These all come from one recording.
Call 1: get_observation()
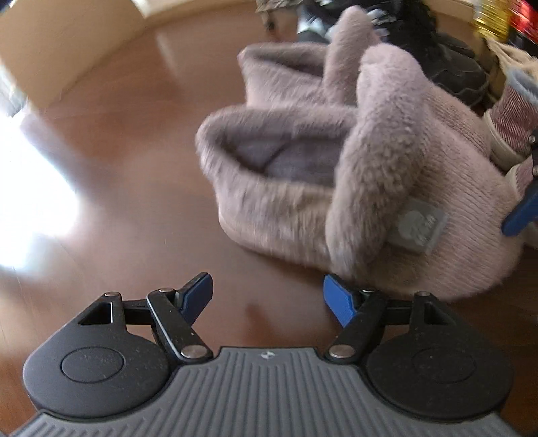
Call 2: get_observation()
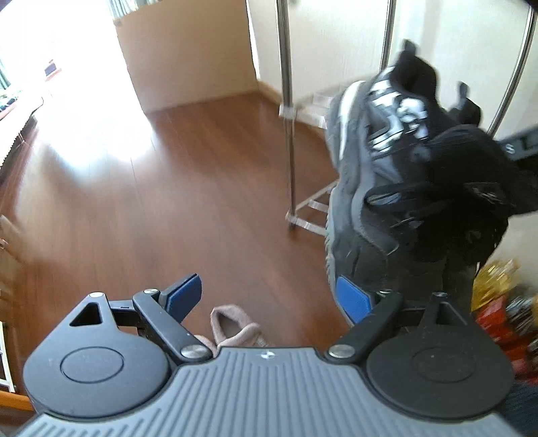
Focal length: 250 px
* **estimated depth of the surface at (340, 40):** 0.660 m
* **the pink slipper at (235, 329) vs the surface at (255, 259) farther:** the surface at (255, 259)
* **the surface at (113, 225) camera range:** 0.931 m
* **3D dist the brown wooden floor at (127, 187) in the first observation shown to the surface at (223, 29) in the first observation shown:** 0.534 m
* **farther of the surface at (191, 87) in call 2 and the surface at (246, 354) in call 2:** the surface at (191, 87) in call 2
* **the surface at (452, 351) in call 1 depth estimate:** 0.051 m
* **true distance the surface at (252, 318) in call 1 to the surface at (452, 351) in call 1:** 0.178 m
